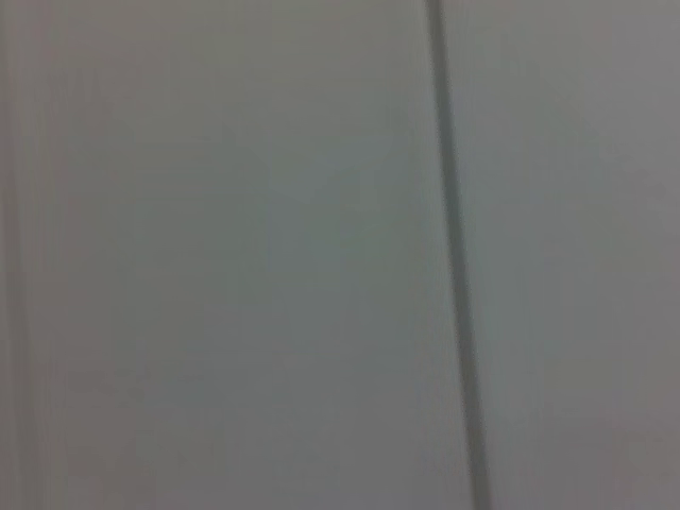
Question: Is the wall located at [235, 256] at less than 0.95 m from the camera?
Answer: yes

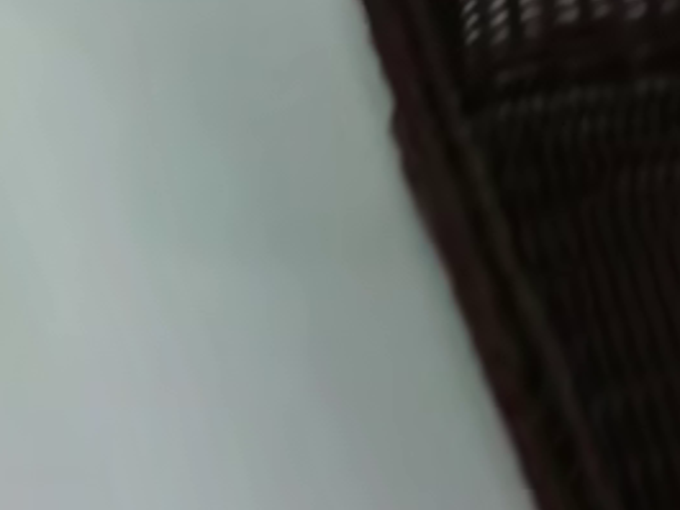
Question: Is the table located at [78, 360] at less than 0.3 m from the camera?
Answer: no

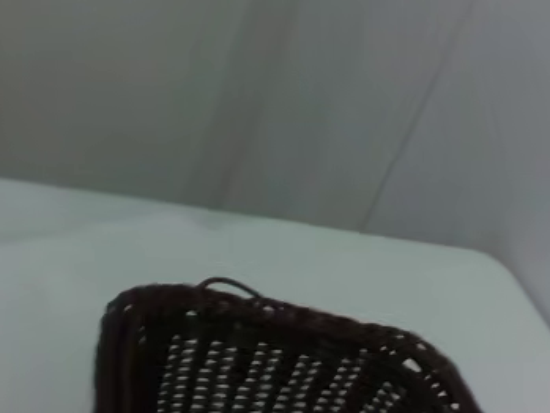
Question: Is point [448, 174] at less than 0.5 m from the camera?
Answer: no

